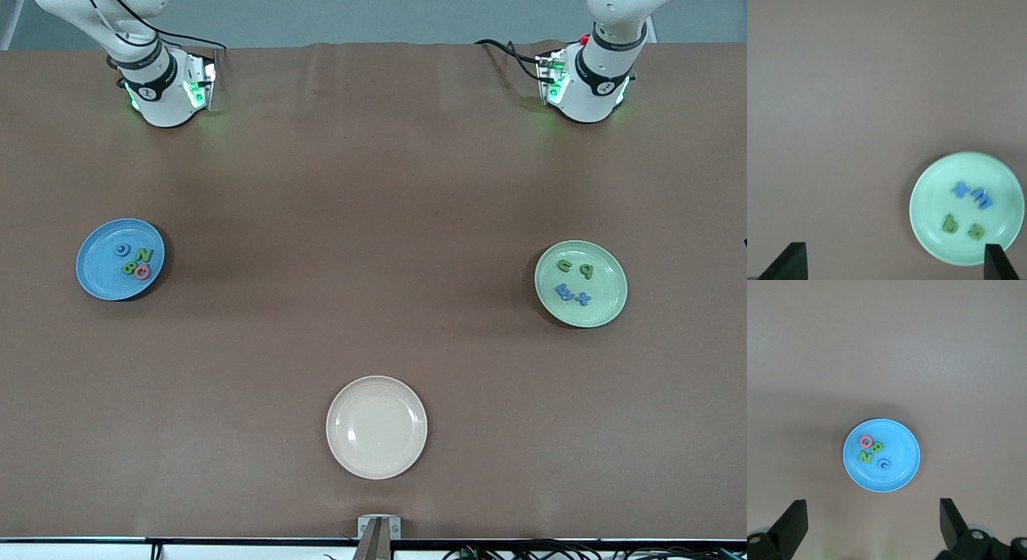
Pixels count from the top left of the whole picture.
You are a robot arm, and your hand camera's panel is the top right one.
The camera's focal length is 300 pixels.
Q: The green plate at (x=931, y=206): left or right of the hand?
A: Right.
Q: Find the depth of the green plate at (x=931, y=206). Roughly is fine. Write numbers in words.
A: Fifty-five centimetres.
